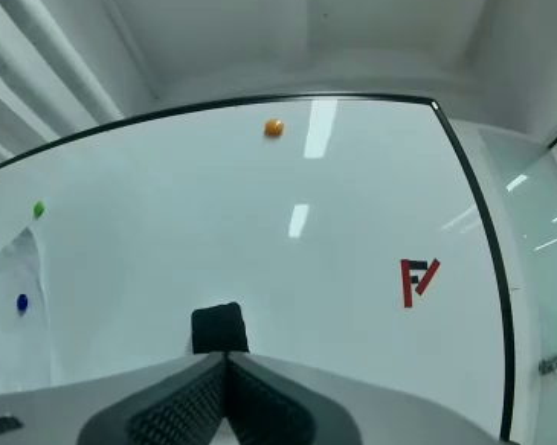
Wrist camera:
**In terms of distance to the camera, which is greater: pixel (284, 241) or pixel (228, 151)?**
pixel (228, 151)

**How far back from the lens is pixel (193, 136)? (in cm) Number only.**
35.7

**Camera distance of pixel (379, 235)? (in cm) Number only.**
29.0

